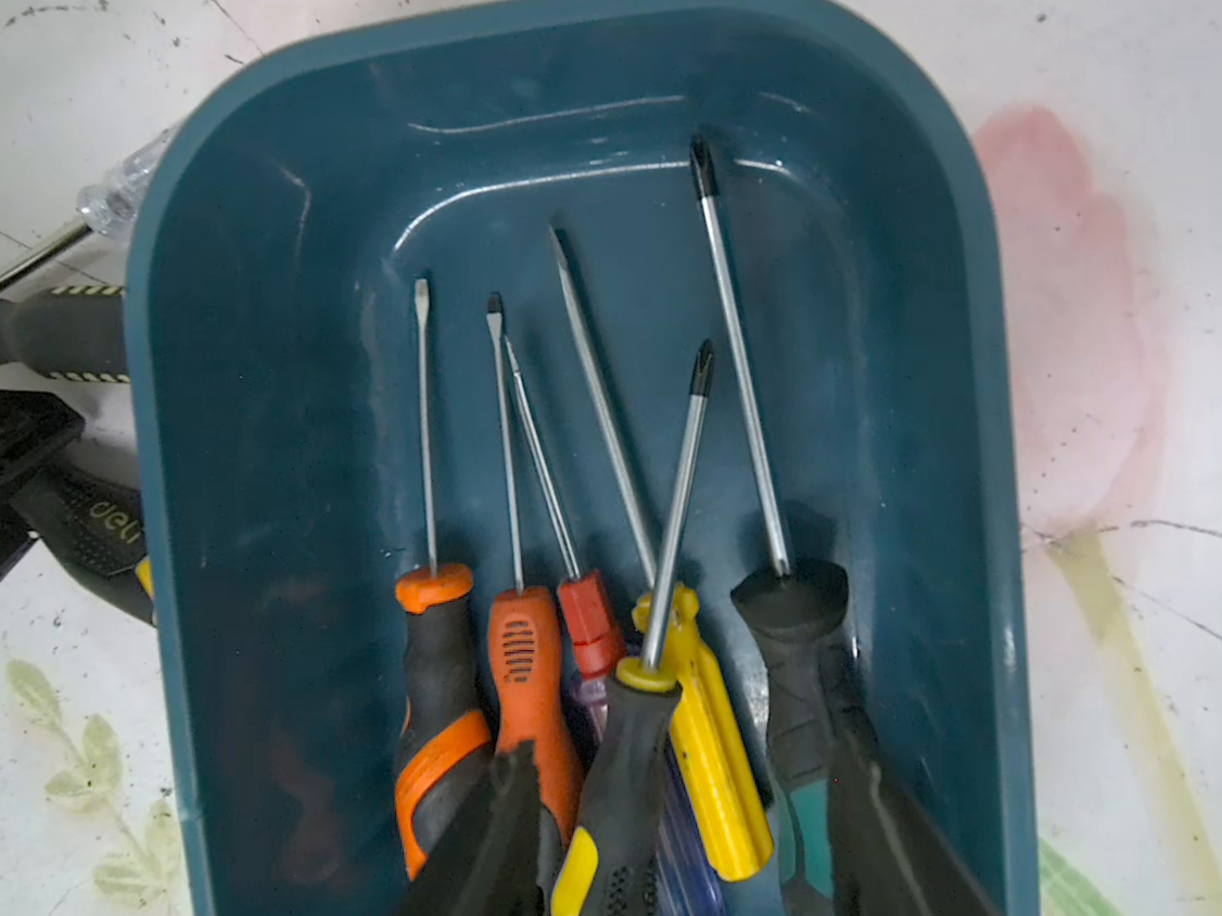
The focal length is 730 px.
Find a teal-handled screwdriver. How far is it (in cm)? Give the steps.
Pixel: (791, 596)
Endpoints: (733, 588), (844, 570)
Size in the image = sqrt((844 - 733)**2 + (588 - 570)**2) = 112 px
Real size ~ 2.7 cm
Depth = focal length * real size / size in the image = 730 * 2.7 / 112 = 17.6 cm
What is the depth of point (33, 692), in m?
0.24
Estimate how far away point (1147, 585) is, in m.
0.18
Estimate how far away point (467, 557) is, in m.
0.21
